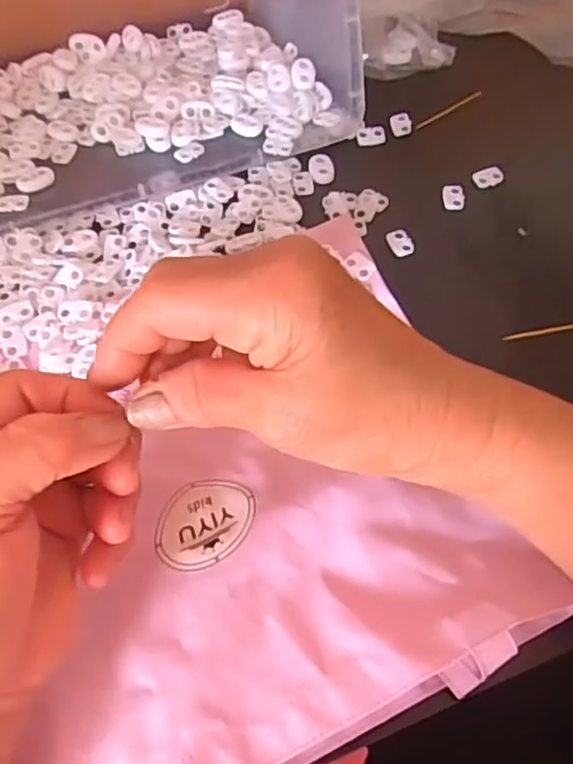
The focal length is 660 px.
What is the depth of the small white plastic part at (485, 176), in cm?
41.4
